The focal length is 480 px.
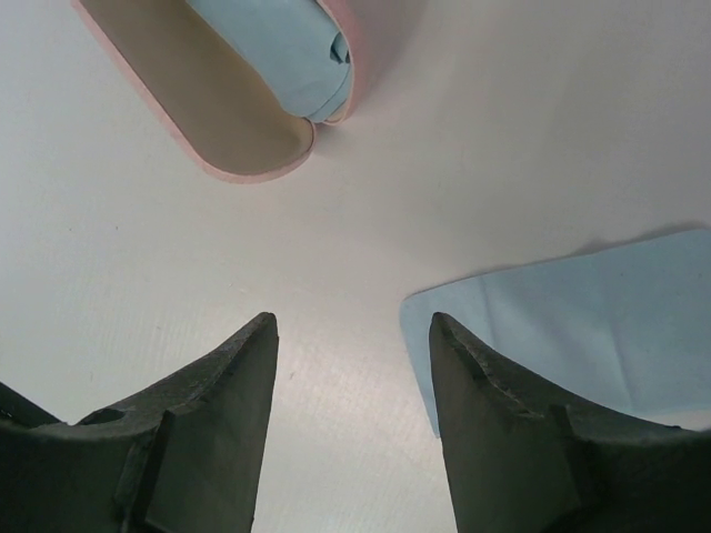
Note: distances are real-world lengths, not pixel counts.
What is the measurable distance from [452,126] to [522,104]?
3.0 cm

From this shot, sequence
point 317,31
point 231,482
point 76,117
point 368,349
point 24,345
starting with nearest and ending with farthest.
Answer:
point 231,482 < point 317,31 < point 368,349 < point 76,117 < point 24,345

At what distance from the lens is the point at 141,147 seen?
0.885 feet

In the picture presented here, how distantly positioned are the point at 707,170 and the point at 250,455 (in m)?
0.19

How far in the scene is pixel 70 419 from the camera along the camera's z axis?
0.30 metres

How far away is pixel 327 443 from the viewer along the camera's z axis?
242 millimetres

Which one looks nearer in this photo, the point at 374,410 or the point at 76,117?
the point at 374,410

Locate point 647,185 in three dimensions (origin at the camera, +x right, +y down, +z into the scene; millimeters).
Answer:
(115, -32, 186)

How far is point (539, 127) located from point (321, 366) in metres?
0.15

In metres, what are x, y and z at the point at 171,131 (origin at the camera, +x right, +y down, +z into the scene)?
(-0.077, -0.057, 0.200)

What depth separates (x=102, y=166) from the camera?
0.920ft

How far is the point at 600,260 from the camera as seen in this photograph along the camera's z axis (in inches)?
7.57

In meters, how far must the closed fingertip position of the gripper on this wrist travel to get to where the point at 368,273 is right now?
0.08

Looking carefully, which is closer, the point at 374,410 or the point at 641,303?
the point at 641,303

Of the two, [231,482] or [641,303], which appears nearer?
[231,482]

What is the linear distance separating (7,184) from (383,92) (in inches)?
10.11

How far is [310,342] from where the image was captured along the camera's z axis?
241 mm

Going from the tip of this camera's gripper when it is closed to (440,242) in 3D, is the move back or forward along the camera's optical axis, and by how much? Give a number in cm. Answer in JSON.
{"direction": "forward", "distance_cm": 6.6}

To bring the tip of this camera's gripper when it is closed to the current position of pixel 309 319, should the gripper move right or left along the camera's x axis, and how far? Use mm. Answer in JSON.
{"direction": "left", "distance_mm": 22}

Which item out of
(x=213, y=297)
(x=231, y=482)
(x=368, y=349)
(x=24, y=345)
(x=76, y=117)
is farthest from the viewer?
(x=24, y=345)

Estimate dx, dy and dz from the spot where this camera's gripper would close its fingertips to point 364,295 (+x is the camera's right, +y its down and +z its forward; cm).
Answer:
(0.5, -0.3, 8.0)

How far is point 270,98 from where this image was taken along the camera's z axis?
0.23m

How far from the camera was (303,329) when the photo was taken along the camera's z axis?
0.24m

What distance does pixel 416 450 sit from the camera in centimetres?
22.6

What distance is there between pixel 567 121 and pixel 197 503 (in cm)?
19.1

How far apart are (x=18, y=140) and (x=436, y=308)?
0.931 feet

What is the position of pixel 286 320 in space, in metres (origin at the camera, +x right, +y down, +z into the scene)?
(-0.036, 0.028, 0.245)
